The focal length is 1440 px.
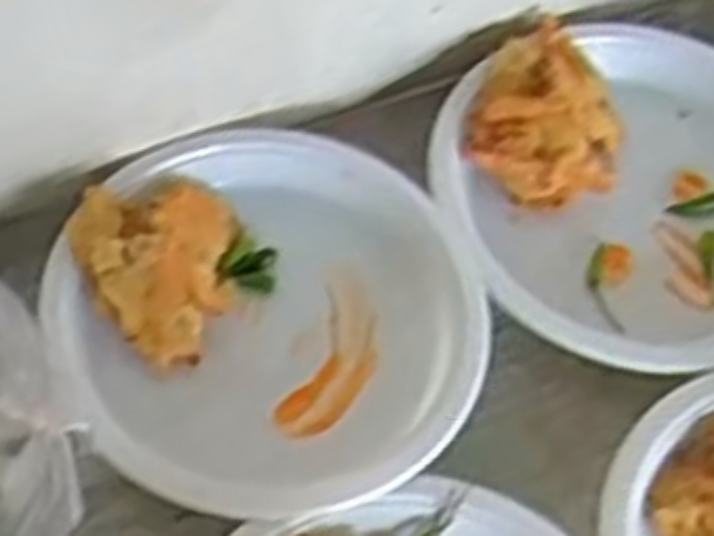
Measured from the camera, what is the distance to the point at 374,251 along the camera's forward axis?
28.79 inches

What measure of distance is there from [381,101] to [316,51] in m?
0.09

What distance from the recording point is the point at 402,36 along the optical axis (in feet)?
2.49

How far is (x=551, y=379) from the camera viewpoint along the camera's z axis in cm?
72.6

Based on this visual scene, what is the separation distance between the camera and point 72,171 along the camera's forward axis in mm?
722

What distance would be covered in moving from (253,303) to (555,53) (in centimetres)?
22.5

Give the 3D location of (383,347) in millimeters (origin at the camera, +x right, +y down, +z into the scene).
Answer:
(12, 38, 708)

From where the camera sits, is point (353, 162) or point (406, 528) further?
point (353, 162)

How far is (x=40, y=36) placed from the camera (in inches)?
24.04

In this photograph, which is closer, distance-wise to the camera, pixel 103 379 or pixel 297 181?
pixel 103 379

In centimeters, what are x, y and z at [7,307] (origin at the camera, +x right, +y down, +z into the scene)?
(-16.0, 1.9, 64.9)

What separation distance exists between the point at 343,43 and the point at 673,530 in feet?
0.93

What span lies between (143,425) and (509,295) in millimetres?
188

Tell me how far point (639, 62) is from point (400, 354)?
243 millimetres

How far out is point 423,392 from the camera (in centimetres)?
69.2

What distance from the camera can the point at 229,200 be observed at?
0.75 meters

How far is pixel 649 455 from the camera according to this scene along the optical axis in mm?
683

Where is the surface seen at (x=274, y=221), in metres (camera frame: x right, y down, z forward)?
(-0.042, -0.024, 0.737)

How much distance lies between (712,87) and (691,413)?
213 mm

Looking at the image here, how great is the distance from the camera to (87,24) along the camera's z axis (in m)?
0.62
